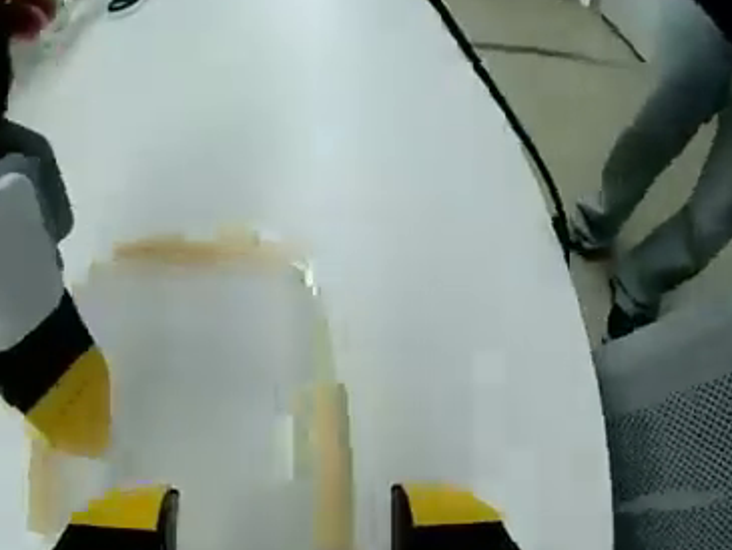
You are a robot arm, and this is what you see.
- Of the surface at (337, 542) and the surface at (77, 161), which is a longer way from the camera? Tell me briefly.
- The surface at (77, 161) is the farther one.
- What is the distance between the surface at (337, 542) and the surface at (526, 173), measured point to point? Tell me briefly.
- approx 0.257 meters
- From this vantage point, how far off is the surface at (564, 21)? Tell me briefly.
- Approximately 1.824 meters.
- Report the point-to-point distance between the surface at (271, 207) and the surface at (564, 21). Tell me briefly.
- They're about 2.367 meters apart.
